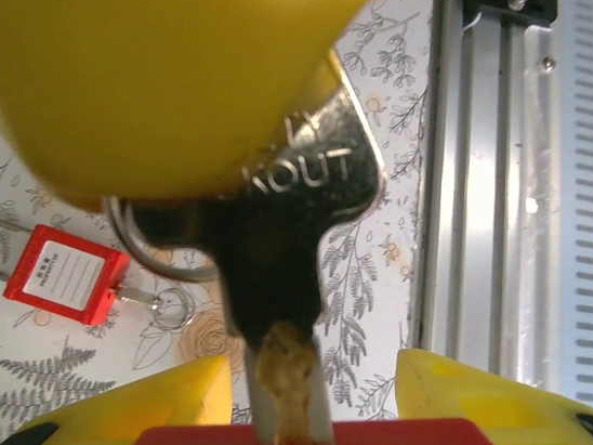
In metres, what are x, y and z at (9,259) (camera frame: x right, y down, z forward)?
(-0.152, 0.019, 0.225)

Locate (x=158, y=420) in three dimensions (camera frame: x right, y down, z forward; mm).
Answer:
(-24, 34, 74)

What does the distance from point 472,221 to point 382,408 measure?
12.9cm

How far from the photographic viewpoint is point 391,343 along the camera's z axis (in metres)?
0.249

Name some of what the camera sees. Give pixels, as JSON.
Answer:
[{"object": "key", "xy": [292, 207]}]

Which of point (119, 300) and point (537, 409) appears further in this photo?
point (119, 300)

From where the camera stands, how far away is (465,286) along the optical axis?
10.31 inches

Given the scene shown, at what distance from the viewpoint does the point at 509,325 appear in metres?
0.263

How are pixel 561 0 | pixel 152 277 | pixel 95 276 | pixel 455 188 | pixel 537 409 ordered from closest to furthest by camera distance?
1. pixel 537 409
2. pixel 95 276
3. pixel 152 277
4. pixel 455 188
5. pixel 561 0

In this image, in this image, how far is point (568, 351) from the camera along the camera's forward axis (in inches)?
10.50

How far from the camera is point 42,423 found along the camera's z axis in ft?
0.216

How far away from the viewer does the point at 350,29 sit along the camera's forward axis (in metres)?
0.279

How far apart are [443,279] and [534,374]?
0.272ft

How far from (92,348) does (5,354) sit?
4.1 cm

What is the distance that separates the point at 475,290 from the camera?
263mm

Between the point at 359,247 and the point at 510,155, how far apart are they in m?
0.127

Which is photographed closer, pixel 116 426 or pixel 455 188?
pixel 116 426

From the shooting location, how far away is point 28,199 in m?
0.231
